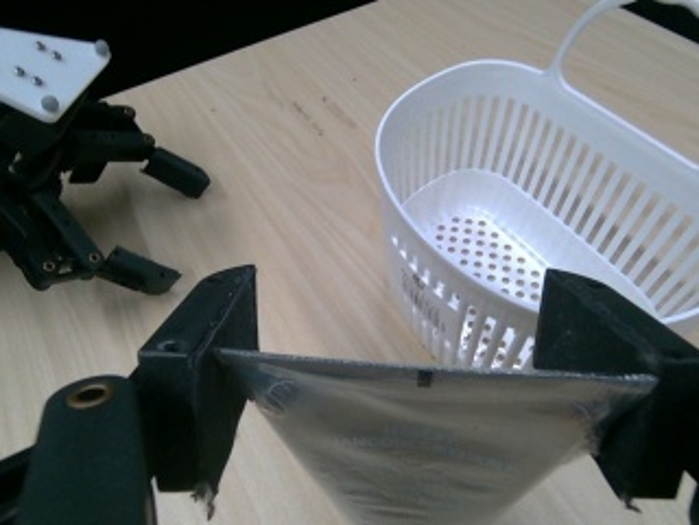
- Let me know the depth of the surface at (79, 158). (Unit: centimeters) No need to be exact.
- 28 centimeters
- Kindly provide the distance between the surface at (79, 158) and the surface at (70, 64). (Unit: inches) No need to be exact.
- 3 inches
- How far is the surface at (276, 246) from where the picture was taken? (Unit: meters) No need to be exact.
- 0.31 meters
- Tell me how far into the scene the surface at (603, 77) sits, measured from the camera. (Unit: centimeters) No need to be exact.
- 40 centimeters
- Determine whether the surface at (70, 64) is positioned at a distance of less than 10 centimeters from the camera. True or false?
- False
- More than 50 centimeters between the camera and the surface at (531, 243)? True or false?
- False
